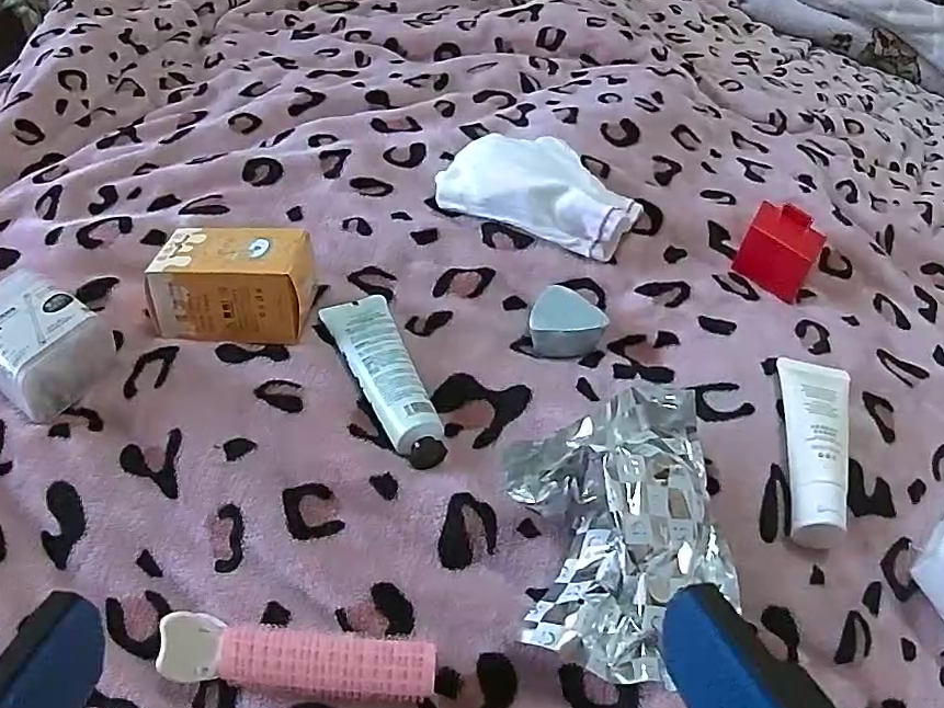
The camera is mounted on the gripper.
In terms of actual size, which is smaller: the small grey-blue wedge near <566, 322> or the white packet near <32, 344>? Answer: small grey-blue wedge
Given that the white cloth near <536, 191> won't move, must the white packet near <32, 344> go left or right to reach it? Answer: right
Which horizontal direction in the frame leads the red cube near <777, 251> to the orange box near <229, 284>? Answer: left
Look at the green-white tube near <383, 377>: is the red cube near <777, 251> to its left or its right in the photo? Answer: right
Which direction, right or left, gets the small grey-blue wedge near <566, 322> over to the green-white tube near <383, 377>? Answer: left
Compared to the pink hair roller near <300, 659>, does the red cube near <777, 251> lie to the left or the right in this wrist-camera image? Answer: right
